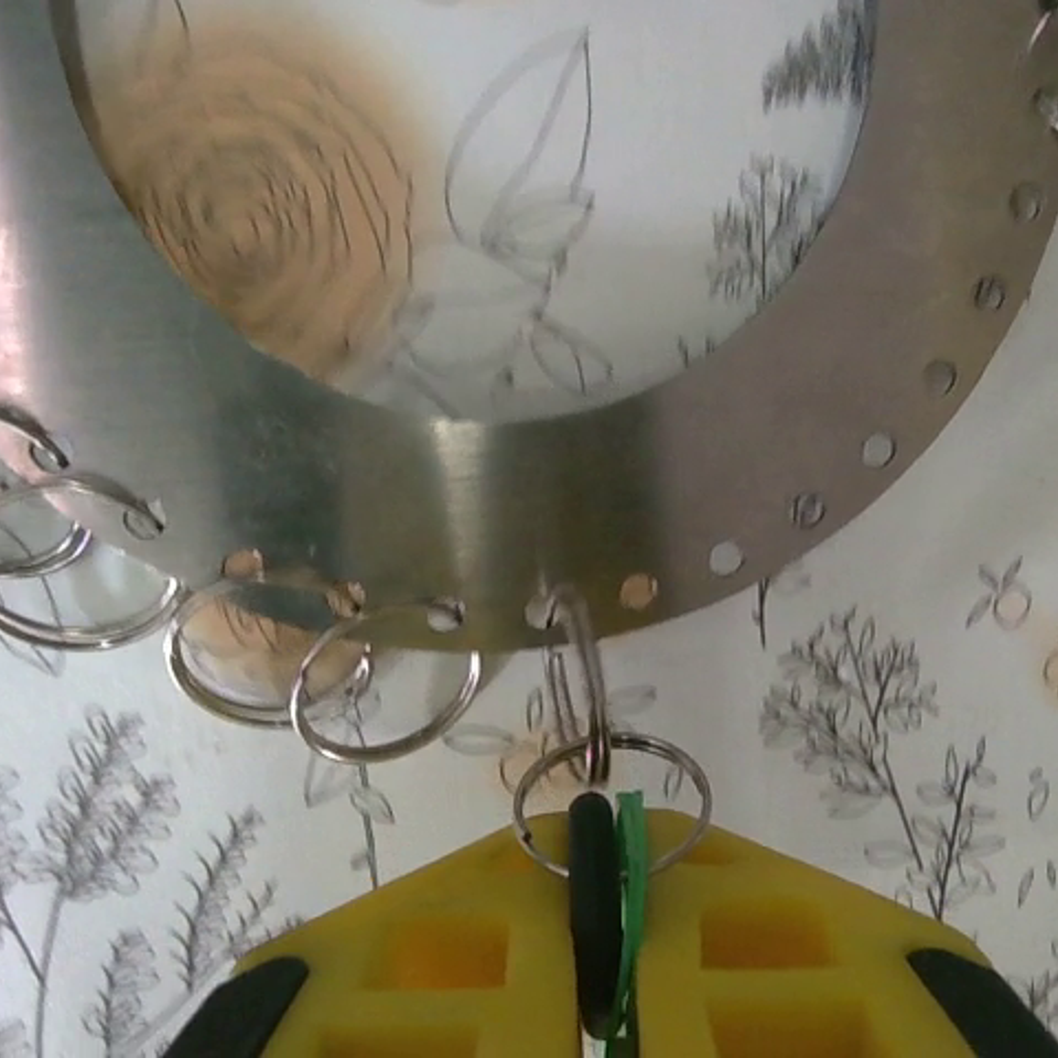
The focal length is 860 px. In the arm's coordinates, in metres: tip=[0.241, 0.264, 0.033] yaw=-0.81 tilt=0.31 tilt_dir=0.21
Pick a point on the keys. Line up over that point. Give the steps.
Keys: at (624, 926)
Going straight down, the gripper lands at: (575, 774)
Offset right in the image ≈ -0.002 m
Offset up in the image ≈ 0.009 m (measured in the arm's xy plane; from this camera angle, the point appears below the landing spot)
Image right, in the arm's axes = (cos(yaw), sin(yaw)) = (cos(-0.81), sin(-0.81)) = (0.689, -0.724)
Image up, in the arm's axes = (-sin(yaw), cos(yaw)) = (0.724, 0.689)
Move = offset right × image right + offset up × image up = -0.002 × (0.689, -0.724) + 0.009 × (0.724, 0.689) = (0.005, 0.008) m
New position = tip + move = (0.241, 0.264) + (0.005, 0.008) = (0.246, 0.272) m
Length of the move = √(0.005² + 0.008²) = 0.009 m
Lined up before moving (within 0.02 m)? 0.009 < 0.02, so yes
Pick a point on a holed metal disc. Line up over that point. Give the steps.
Holed metal disc: at (435, 508)
Going straight down, the gripper lands at: (575, 774)
Offset right in the image ≈ -0.016 m
Offset up in the image ≈ 0.037 m
Image right, in the arm's axes = (cos(yaw), sin(yaw)) = (cos(-0.81), sin(-0.81)) = (0.689, -0.724)
Image up, in the arm's axes = (-sin(yaw), cos(yaw)) = (0.724, 0.689)
Move = offset right × image right + offset up × image up = -0.016 × (0.689, -0.724) + 0.037 × (0.724, 0.689) = (0.016, 0.037) m
New position = tip + move = (0.241, 0.264) + (0.016, 0.037) = (0.257, 0.301) m
Length of the move = √(0.016² + 0.037²) = 0.040 m
Lined up before moving (within 0.02 m)? 0.040 ≥ 0.02, so no
